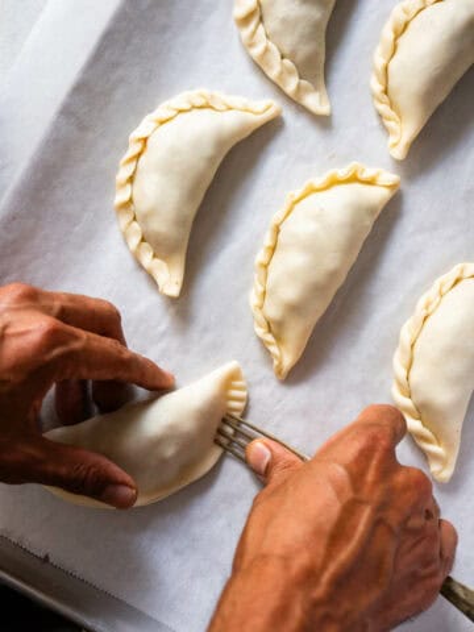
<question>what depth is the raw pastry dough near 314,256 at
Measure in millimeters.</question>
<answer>About 606 mm</answer>
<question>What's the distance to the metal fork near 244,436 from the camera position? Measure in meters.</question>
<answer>About 0.613 m</answer>
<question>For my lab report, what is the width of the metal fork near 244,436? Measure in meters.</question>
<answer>About 0.021 m</answer>
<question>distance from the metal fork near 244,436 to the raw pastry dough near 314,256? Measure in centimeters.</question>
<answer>About 10.5 cm</answer>
